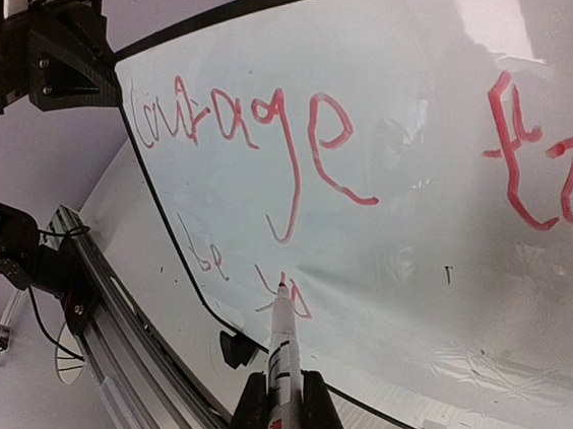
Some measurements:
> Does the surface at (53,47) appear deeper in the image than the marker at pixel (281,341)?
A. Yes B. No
A.
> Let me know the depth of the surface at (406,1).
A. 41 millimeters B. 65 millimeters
B.
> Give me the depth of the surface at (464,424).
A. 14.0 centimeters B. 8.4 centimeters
A.
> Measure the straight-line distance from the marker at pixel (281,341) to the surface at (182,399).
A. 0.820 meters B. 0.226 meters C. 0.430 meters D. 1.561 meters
B.
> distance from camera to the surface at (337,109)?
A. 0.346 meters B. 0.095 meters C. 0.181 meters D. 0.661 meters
B.
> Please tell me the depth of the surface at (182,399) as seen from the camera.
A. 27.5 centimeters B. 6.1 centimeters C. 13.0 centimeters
A.
